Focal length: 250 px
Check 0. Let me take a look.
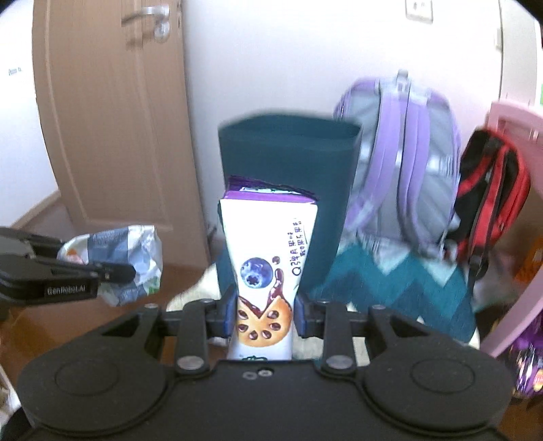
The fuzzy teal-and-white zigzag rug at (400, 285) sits 478 millimetres from the camera.
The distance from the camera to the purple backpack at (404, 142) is 520 millimetres.
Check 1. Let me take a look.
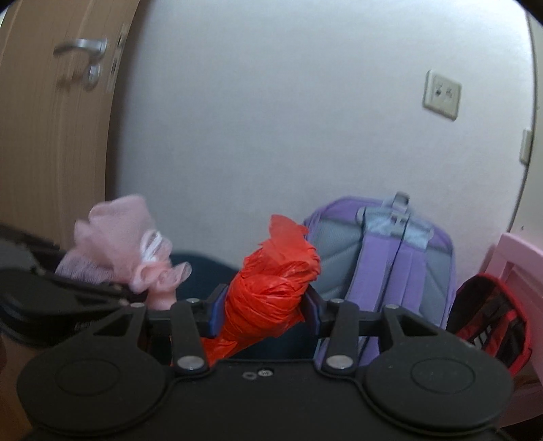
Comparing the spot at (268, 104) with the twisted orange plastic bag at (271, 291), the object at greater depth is the spot at (268, 104).
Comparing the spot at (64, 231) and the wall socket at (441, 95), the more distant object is the spot at (64, 231).
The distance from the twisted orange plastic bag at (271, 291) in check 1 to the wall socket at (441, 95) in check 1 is 532 millimetres.
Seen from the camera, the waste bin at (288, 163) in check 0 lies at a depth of 329 millimetres.
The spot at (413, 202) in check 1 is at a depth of 460 millimetres.
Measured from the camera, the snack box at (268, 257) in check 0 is 116 millimetres away.
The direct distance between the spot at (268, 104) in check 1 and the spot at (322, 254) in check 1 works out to 316 millimetres.
